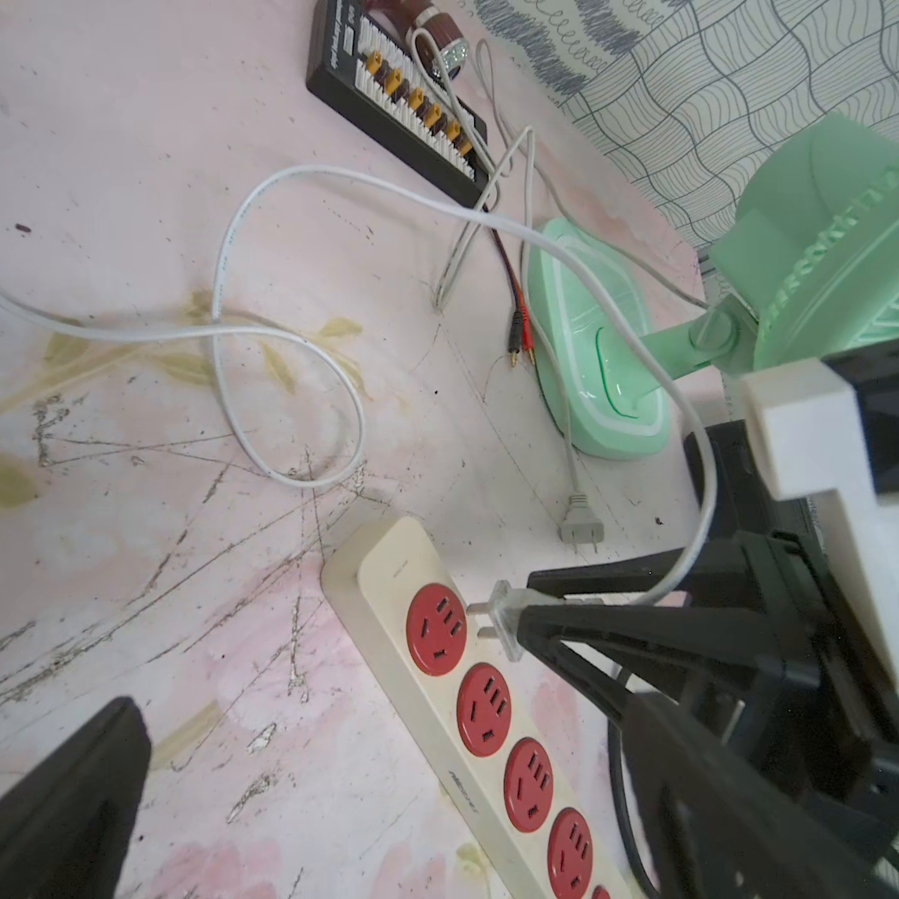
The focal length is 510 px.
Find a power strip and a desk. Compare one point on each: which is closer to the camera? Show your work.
Power strip: pixel (381, 557), depth ≈ 21.8 cm
Desk: pixel (67, 234), depth ≈ 19.4 cm
Compare the depths: 19.4 < 21.8
Answer: desk
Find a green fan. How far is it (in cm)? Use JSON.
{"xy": [612, 374], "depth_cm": 41.9}
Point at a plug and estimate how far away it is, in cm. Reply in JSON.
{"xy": [504, 619], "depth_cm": 20.7}
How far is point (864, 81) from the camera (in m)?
0.542
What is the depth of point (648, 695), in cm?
9.3
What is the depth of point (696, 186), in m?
0.672
